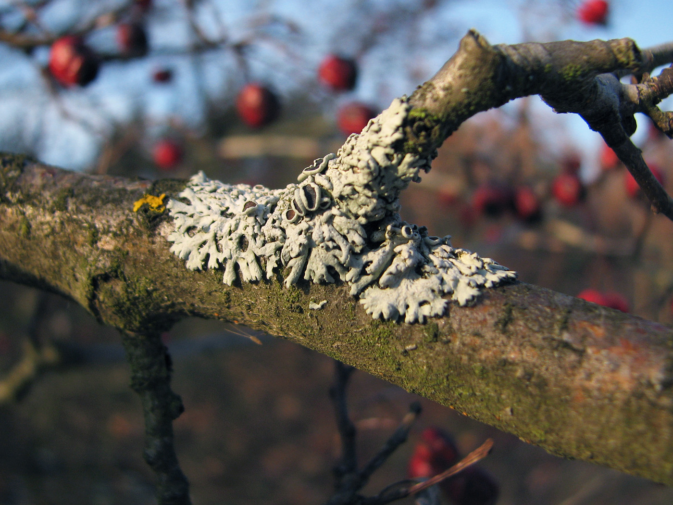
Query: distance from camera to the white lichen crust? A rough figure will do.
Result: approx. 8 centimeters
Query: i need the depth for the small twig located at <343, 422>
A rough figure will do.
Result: approx. 12 centimeters
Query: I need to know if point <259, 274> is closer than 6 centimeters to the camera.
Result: nope
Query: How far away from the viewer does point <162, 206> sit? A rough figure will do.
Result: approx. 9 centimeters
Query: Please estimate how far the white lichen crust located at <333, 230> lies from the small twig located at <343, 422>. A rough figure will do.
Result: approx. 6 centimeters
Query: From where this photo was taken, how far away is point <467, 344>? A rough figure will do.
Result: approx. 7 centimeters
